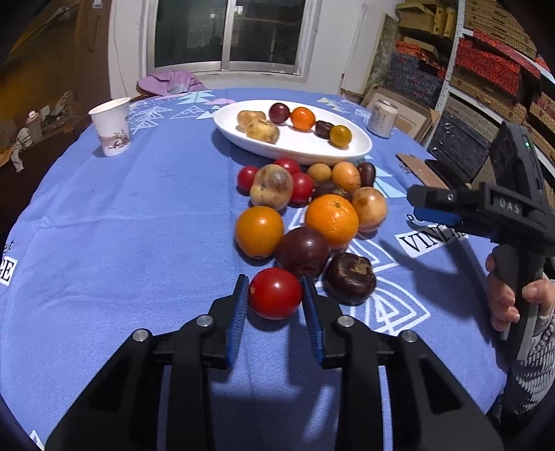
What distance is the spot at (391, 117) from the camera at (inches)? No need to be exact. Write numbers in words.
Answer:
Sixteen inches.
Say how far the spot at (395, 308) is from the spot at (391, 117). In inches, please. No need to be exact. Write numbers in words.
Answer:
Eighteen inches.
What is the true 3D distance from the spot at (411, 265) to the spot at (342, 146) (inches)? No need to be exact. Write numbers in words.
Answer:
Nine inches.
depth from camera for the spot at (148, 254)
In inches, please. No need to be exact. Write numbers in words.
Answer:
Six inches.
